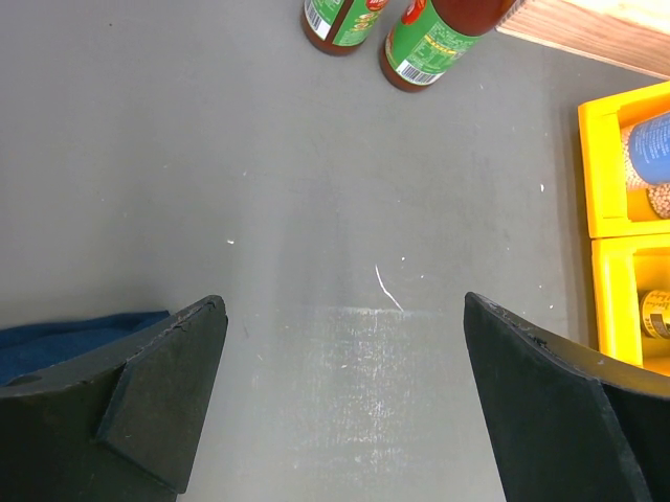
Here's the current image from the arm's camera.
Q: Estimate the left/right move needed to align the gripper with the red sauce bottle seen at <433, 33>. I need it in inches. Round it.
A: 2in to the right
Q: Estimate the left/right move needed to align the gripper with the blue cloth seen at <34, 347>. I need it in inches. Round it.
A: 7in to the left
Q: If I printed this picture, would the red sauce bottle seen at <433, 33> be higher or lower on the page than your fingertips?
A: higher
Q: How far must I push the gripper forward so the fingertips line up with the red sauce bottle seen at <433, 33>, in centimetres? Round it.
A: 20cm
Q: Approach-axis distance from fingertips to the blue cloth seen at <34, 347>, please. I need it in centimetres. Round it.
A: 2cm
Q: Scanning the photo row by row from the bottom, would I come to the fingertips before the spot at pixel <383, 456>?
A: no
